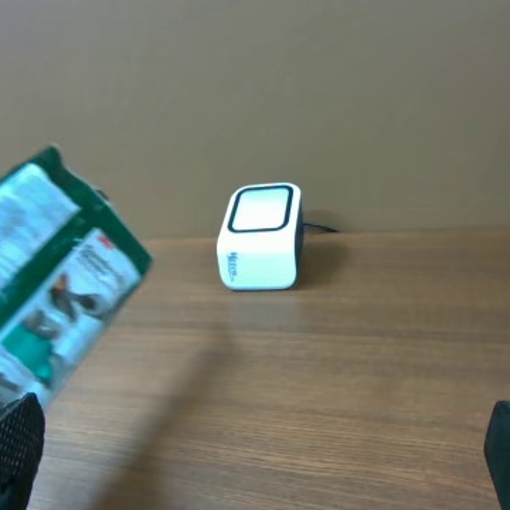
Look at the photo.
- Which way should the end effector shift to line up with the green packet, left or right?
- left
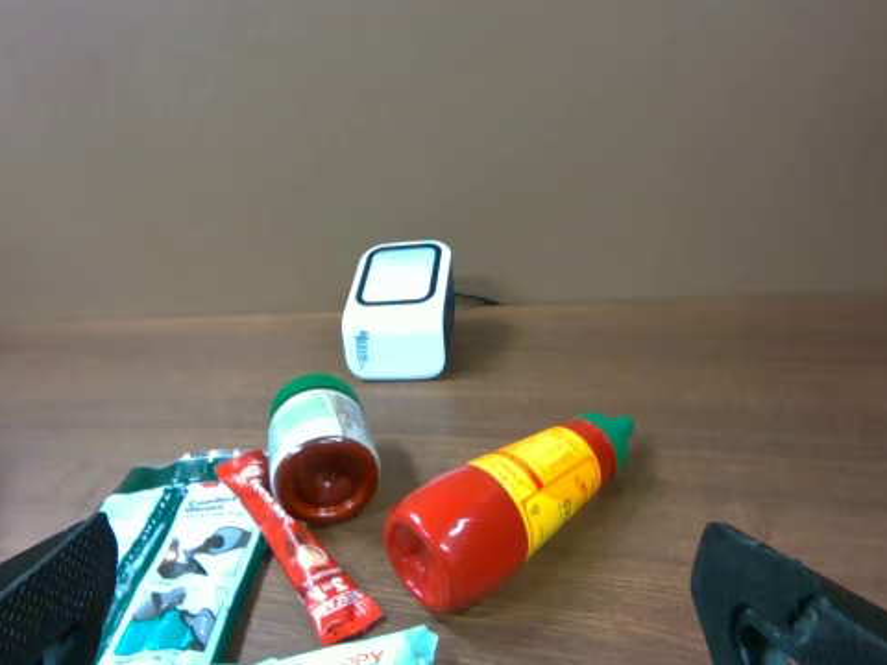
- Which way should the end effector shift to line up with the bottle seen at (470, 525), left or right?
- right
